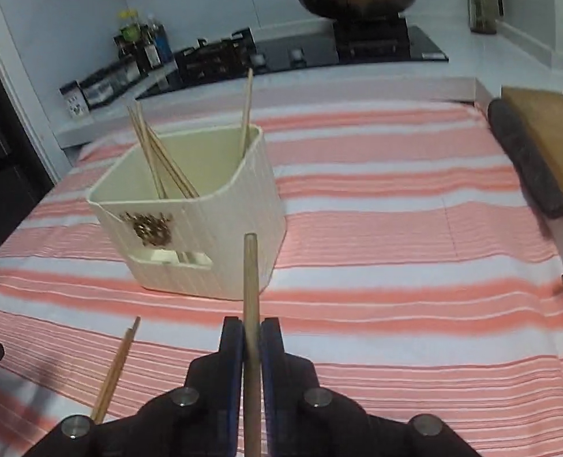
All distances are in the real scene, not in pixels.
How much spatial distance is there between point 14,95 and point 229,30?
0.756 meters

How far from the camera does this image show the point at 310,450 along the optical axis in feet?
0.202

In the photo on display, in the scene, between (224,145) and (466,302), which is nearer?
(466,302)

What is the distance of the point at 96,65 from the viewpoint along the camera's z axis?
950mm

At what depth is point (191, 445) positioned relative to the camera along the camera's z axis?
0.207ft

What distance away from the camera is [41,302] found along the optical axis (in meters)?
0.386

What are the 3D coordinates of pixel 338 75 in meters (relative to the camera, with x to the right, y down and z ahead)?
(0.113, -0.292, 0.630)

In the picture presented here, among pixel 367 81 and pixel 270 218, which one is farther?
pixel 367 81

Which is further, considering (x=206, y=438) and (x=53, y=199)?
(x=53, y=199)

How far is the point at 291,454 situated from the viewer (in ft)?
0.199

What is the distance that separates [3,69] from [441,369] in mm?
1040

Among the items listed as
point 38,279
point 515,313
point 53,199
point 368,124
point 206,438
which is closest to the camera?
point 206,438

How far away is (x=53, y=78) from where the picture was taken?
2.595ft

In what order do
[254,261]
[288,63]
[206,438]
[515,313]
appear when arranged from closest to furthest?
[206,438], [254,261], [515,313], [288,63]

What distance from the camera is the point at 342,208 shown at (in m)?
0.408

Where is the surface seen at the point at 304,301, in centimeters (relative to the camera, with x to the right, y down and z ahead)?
(2.2, 6.7, 32.3)

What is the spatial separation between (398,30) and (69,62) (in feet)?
3.021

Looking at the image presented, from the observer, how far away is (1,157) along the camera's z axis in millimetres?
838

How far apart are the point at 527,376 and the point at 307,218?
11.30 inches

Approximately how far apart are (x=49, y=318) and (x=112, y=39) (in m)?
1.050

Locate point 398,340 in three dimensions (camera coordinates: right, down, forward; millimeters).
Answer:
(98, 91, 270)

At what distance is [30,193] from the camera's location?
91.0 centimetres

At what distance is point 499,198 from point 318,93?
38.7 cm
